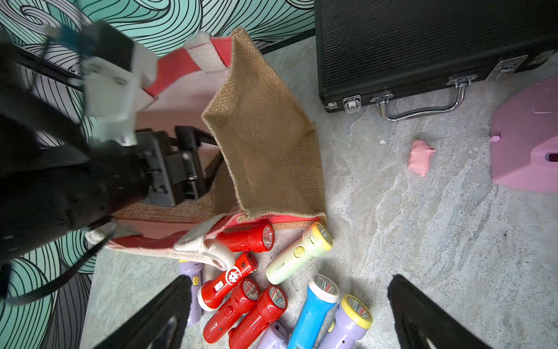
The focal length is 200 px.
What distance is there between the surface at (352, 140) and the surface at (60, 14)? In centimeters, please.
67.4 centimeters

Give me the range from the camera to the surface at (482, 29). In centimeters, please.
25.4 centimeters

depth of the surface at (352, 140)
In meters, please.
0.355 meters

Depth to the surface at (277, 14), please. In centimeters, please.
44.3 centimeters

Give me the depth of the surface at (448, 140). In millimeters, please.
296 millimeters

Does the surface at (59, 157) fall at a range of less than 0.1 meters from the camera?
No

